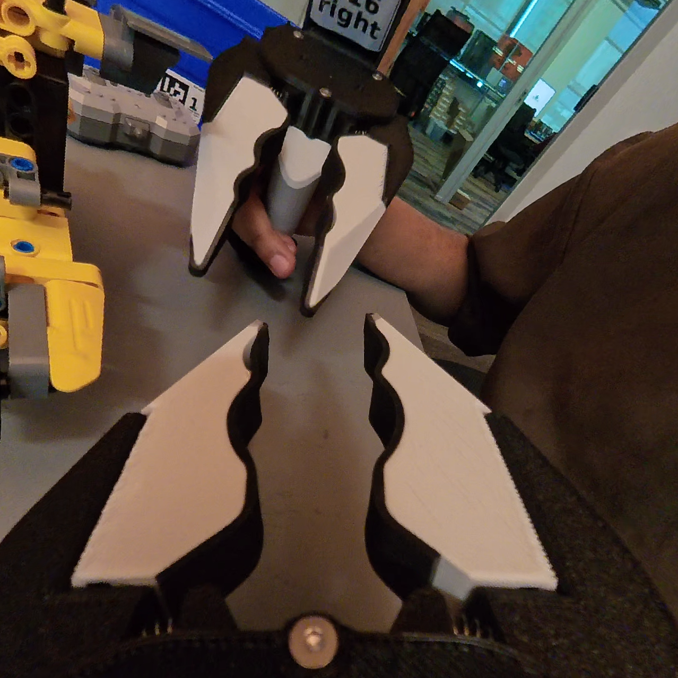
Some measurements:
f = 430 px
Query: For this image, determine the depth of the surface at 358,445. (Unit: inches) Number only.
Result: 9.5
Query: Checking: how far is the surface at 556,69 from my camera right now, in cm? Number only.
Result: 400.9
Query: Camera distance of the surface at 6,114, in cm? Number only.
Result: 12.7
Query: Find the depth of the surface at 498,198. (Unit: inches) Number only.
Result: 188.5
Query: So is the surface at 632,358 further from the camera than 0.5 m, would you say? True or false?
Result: false
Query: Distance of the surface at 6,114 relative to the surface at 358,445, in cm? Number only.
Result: 20.3
